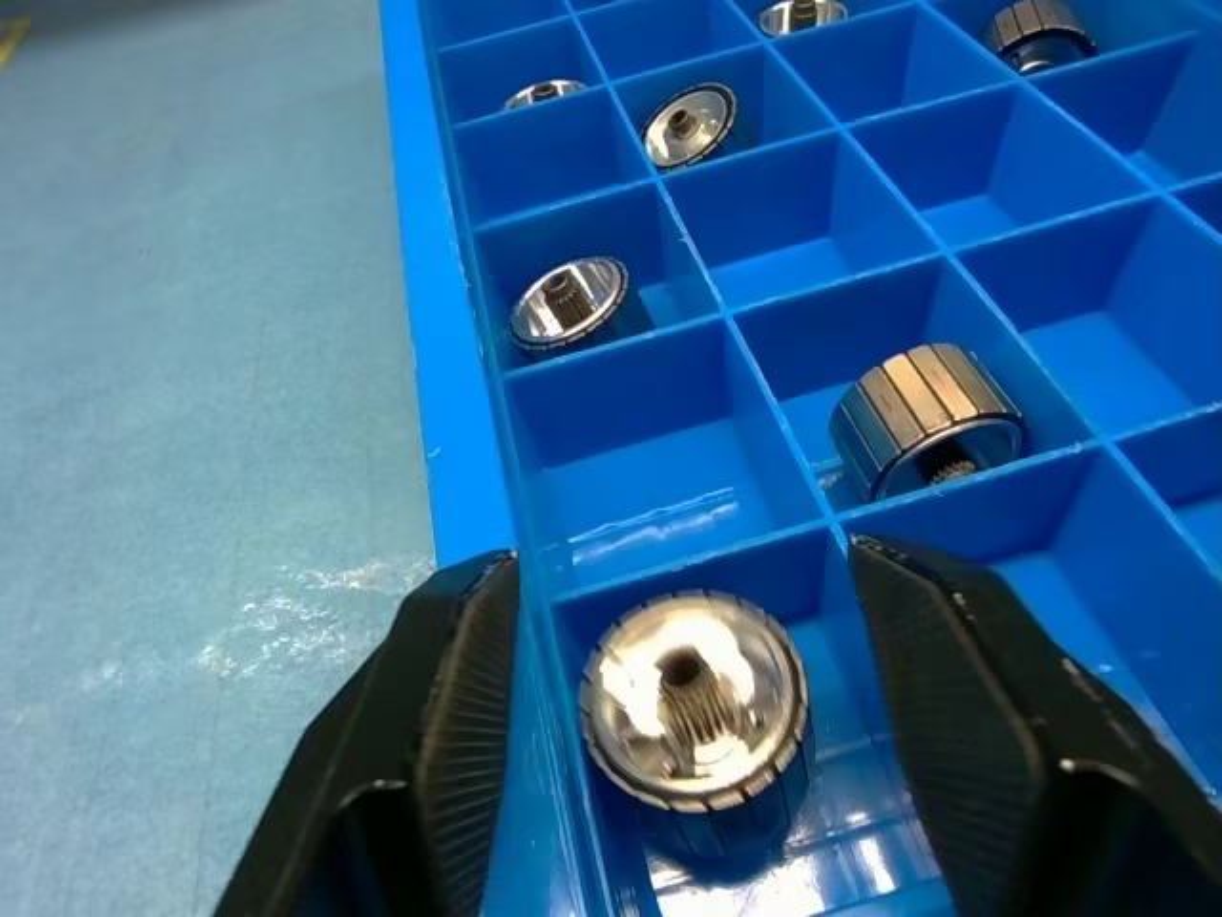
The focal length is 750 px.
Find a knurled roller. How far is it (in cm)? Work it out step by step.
Position in the image: (927, 419)
Opposite edges: (836, 446), (1003, 390)
Size in pixels = √((1003 - 836)² + (446 - 390)²) = 176 px
Actual size ≈ 3.1 cm
Depth = focal length × actual size / size in pixels = 750 × 3.1 / 176 = 13.2 cm
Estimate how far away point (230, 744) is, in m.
0.155
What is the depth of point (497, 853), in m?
0.086
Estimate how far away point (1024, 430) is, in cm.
13.8
